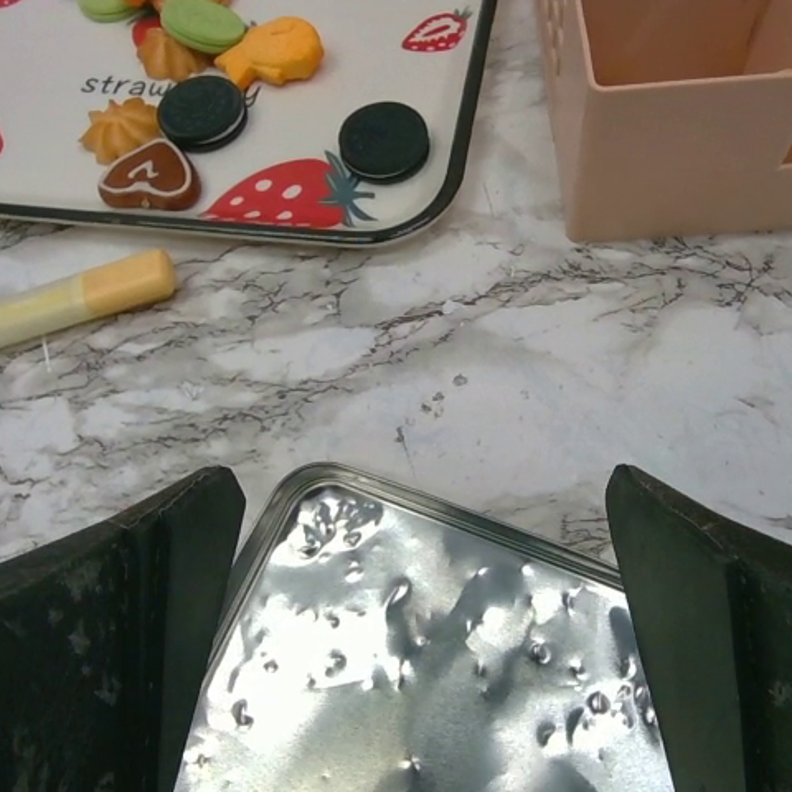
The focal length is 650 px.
If a cloth is pulled across the picture starting from the left edge, which gets covered first: the orange flower cookie located at (119,127) or the black round cookie located at (383,141)? -> The orange flower cookie
After rotating the frame by 180°, which direction from the black round cookie located at (383,141), left or right, would you look to find the brown heart cookie located at (152,177)? -> Right
Which way should the wrist camera pan, left or right, to bring the orange flower cookie located at (119,127) to the middle of the image? -> Left
